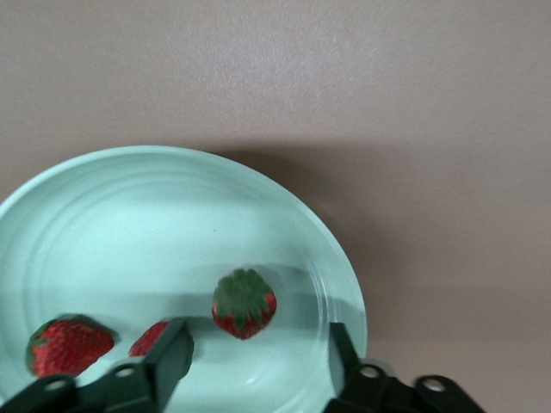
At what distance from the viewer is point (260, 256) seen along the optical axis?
177 millimetres

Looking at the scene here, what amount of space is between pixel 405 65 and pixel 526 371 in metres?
0.195

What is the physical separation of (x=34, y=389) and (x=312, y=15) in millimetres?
175

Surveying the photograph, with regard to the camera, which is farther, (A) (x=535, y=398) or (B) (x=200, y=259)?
(A) (x=535, y=398)

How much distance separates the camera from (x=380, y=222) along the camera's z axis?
0.579ft

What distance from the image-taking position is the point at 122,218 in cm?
17.1

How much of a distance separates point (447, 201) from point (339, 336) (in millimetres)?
92

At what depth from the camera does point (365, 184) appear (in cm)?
17.1

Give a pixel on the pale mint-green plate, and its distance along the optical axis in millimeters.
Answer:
(129, 214), 170 millimeters

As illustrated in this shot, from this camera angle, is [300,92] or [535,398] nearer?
[300,92]

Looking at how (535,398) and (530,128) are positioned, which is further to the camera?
(535,398)

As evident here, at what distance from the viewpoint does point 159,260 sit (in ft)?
0.585

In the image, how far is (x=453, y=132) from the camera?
0.164m

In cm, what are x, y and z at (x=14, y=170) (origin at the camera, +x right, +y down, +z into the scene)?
(-13.5, -2.0, 16.9)

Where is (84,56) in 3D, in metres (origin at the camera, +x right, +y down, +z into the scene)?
(-0.090, -0.072, 0.155)

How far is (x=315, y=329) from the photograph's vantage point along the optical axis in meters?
0.185

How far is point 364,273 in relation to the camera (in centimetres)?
18.4

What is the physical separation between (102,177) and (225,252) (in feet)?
0.228
